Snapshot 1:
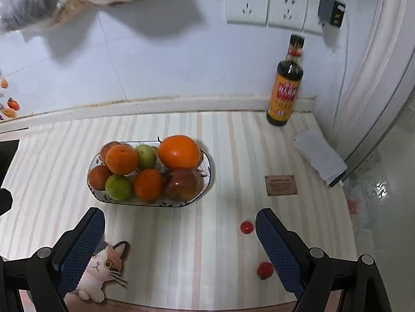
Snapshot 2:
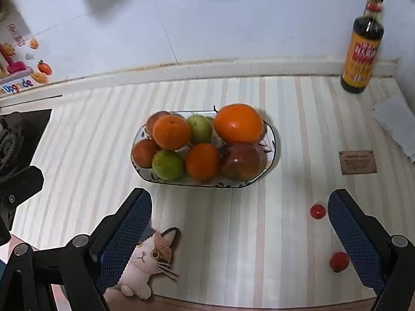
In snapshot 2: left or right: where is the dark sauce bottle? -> right
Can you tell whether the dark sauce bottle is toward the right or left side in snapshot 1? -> right
